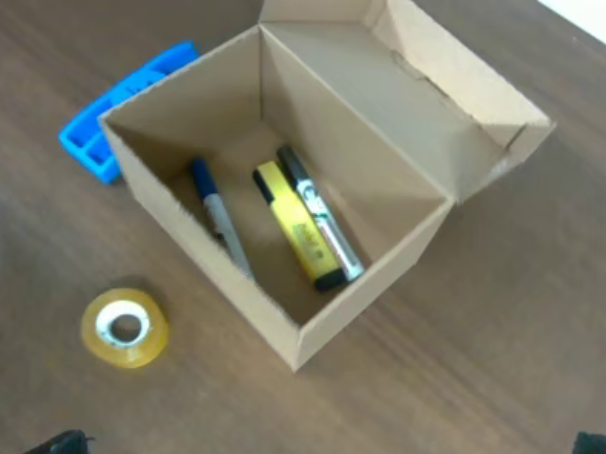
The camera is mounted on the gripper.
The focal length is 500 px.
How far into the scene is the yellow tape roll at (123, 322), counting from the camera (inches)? It's roughly 14.5 in from the lens.
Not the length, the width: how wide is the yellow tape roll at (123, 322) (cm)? roughly 5.8 cm
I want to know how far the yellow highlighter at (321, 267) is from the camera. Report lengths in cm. It's about 38.8 cm away.
